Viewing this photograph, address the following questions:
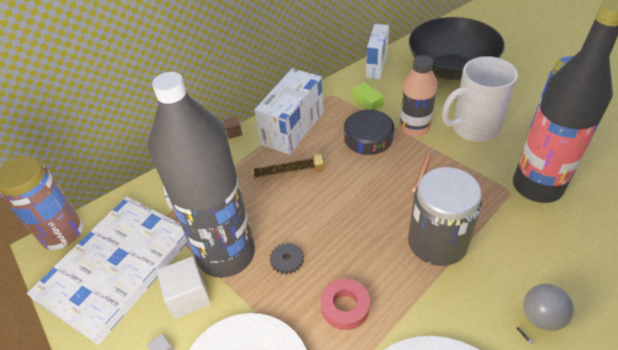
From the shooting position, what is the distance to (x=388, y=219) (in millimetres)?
749

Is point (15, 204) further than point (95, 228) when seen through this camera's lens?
No

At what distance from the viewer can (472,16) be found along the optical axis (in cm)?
110.4

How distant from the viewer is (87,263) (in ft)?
2.319

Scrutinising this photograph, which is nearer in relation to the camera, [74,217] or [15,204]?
[15,204]

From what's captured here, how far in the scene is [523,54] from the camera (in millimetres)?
999

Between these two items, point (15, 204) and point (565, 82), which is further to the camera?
point (15, 204)

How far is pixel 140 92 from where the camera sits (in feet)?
3.650

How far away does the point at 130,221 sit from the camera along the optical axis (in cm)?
75.3

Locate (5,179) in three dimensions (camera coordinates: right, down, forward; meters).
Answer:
(-0.407, 0.005, 0.656)

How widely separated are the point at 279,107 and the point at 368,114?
0.157 meters

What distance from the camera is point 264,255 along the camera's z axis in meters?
0.720

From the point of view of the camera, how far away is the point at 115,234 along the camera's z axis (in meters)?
0.738

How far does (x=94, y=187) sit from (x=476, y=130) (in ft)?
2.879

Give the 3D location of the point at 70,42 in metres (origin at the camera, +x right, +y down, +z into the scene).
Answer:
(-0.463, -0.256, 0.954)

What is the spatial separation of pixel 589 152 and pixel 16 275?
4.998ft

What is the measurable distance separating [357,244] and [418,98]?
0.261 m
